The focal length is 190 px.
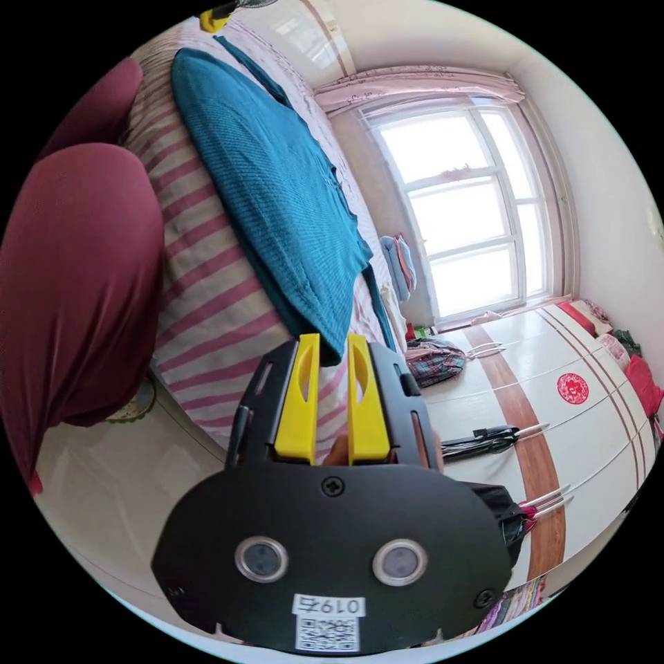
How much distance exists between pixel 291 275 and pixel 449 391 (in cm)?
151.4

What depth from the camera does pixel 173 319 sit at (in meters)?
0.155

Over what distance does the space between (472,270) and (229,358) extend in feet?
8.093

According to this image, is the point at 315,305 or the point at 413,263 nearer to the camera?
the point at 315,305

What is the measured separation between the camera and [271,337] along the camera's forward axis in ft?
0.551

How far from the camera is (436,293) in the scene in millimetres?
2031

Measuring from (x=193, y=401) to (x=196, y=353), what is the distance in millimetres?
91

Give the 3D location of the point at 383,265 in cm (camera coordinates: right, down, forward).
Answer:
(29.7, -42.6, 111.5)

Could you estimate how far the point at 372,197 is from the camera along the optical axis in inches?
60.10

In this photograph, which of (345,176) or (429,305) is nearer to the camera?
(345,176)

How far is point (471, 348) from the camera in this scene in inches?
60.33

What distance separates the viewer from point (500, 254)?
1.626m

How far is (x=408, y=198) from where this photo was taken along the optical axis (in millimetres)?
1512

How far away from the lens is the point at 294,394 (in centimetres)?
7.8

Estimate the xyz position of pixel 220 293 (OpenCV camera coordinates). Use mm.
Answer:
(-99, -37, 149)

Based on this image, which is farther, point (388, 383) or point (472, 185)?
point (472, 185)

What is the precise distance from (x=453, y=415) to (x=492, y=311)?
1.542 meters

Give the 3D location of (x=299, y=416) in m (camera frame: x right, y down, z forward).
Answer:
(-0.014, 0.031, 0.070)

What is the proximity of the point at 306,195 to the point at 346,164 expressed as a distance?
1.534 metres

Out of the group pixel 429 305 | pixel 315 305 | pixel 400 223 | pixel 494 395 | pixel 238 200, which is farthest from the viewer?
pixel 429 305

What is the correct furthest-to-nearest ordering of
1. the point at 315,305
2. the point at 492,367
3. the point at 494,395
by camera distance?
the point at 492,367
the point at 494,395
the point at 315,305

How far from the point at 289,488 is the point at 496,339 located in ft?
6.870

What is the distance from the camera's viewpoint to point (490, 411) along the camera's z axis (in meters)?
0.960
